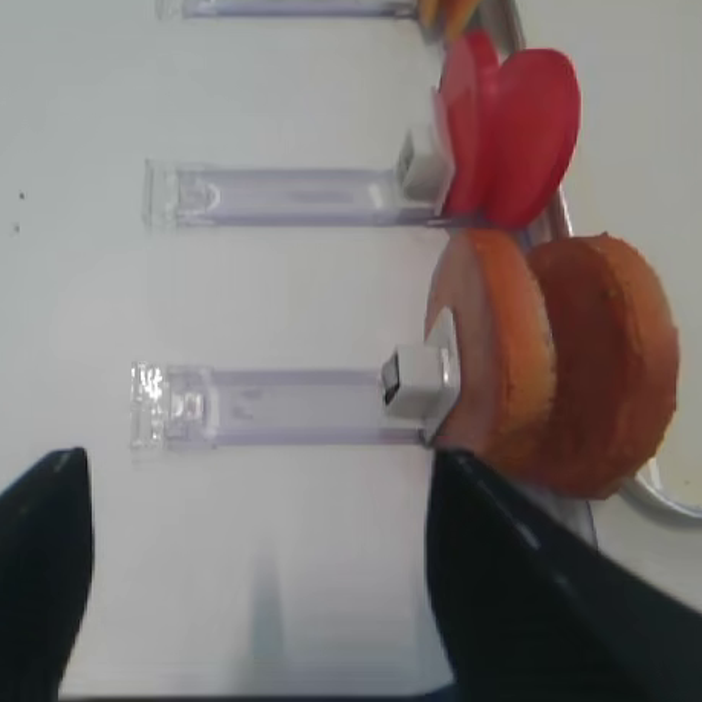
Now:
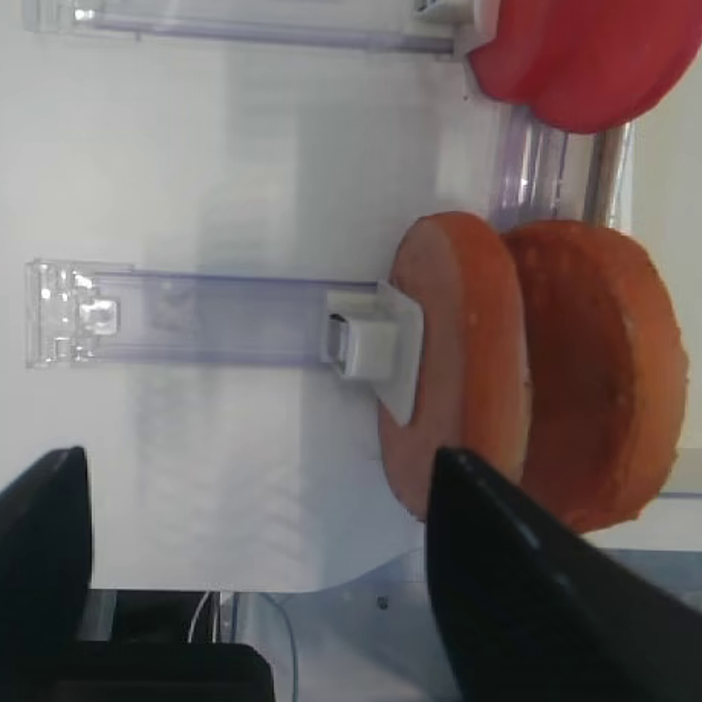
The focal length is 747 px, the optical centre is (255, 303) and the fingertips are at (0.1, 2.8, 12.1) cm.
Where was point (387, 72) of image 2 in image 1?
[391, 238]
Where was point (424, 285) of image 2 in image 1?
[452, 294]
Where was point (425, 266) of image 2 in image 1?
[452, 279]
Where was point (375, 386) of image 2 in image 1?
[426, 423]
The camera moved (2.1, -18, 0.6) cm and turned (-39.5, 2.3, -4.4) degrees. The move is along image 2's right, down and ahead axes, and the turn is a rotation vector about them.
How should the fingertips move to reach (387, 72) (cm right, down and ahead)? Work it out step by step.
Match in image 1: (391, 238)
Lens distortion: small
Corrected for the turn = (391, 238) rotated by (39.5, -2.3, 4.4) degrees = (437, -409)
Disparity in y = -409 - 72 = -481 px
Pixels from centre = -409 - 303 = -712 px
Depth = (focal length * move down - pixels from centre * move ahead) / disparity = (747 * (-18) - (-712) * 0.6) / (-481) = (-13446 - (-427.2)) / (-481) = -13018.8 / (-481) = 27.1 cm
Right of the camera = (x - centre x) * depth / focal length = (387 - 255) * 27.1 / 747 = 4.8 cm
Down from the camera = (y - centre y) * depth / focal length = (72 - 303) * 27.1 / 747 = -8.4 cm
From the fingertips = (right, down, depth) - fingertips = (4.8, -8.4, 27.1) - (0.1, 2.8, 12.1) = (4.7, -11.2, 15.0) cm
Would closing now pinch that exact spot? no
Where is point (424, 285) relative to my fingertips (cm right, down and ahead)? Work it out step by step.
Match in image 1: (452, 294)
Lens distortion: small
Corrected for the turn = (452, 294) rotated by (39.5, -2.3, 4.4) degrees = (497, -301)
Disparity in y = -301 - 285 = -586 px
Pixels from centre = -301 - 303 = -604 px
Depth = (focal length * move down - pixels from centre * move ahead) / disparity = (747 * (-18) - (-604) * 0.6) / (-586) = (-13446 - (-362.4)) / (-586) = -13083.6 / (-586) = 22.3 cm
Right of the camera = (x - centre x) * depth / focal length = (424 - 255) * 22.3 / 747 = 5.0 cm
Down from the camera = (y - centre y) * depth / focal length = (285 - 303) * 22.3 / 747 = -0.5 cm
From the fingertips = (right, down, depth) - fingertips = (5.0, -0.5, 22.3) - (0.1, 2.8, 12.1) = (4.9, -3.3, 10.2) cm
Would closing now pinch that exact spot? no
